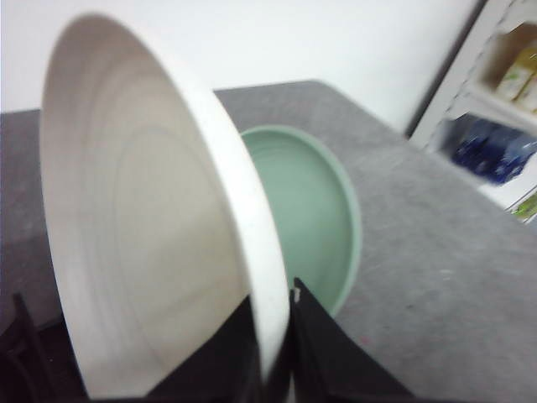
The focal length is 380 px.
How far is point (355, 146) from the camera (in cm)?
75.7
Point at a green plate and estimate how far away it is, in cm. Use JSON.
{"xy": [308, 188], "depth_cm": 35.5}
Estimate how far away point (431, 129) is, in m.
1.453
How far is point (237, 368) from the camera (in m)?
0.076
